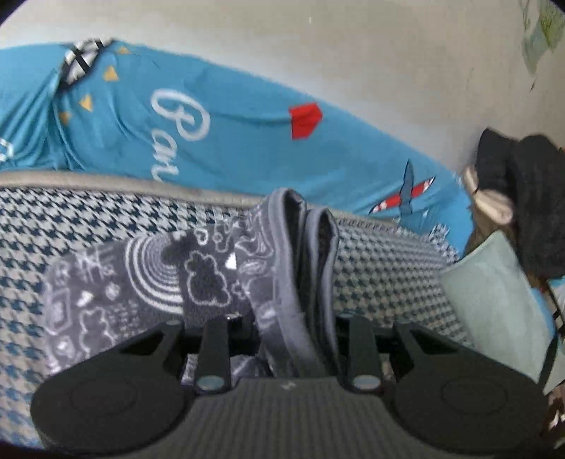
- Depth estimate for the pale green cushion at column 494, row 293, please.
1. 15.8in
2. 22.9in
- 1
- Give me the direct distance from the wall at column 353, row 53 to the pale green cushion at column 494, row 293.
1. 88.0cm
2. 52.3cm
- 2
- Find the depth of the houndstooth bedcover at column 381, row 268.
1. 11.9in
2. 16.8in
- 2
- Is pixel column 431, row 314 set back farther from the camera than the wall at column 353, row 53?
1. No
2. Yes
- 2
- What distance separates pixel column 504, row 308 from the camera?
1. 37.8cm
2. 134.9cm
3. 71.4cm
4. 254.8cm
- 1
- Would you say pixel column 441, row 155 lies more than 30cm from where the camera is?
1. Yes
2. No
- 1
